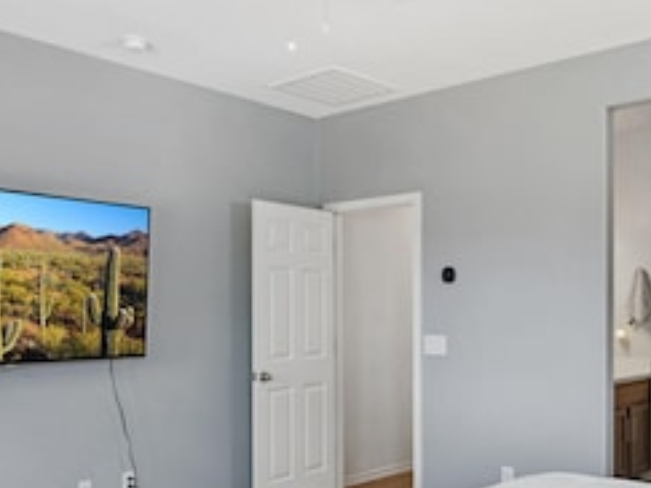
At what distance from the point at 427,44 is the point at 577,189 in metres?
1.08

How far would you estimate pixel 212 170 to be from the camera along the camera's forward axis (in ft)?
15.6

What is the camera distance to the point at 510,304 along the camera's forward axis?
4.20 metres

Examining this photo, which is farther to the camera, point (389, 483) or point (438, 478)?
point (389, 483)

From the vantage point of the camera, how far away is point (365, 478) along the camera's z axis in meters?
5.63

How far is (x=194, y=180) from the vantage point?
467cm

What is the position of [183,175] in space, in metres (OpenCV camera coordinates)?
(-0.79, -0.38, 4.62)

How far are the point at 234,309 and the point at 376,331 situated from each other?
1517 millimetres

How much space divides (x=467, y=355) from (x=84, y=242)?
7.10 feet

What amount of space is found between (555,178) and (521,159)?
0.25 metres

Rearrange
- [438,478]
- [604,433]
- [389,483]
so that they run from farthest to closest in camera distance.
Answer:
1. [389,483]
2. [438,478]
3. [604,433]

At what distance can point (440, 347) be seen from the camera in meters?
4.53

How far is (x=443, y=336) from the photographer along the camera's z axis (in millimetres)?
4522

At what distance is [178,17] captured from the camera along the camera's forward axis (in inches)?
145

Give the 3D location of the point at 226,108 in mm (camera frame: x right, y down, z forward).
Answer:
(-572, -806, 4860)

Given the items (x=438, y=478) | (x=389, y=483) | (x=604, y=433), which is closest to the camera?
(x=604, y=433)

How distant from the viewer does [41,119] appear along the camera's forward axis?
13.4ft

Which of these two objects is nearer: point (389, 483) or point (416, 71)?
point (416, 71)

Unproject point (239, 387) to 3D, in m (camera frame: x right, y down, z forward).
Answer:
(-0.51, 0.90, 4.77)

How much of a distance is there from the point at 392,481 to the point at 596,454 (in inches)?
85.6

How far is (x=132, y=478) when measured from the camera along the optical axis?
4.23 m

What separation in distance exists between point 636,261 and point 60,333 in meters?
4.02

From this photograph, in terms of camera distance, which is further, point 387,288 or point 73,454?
point 387,288
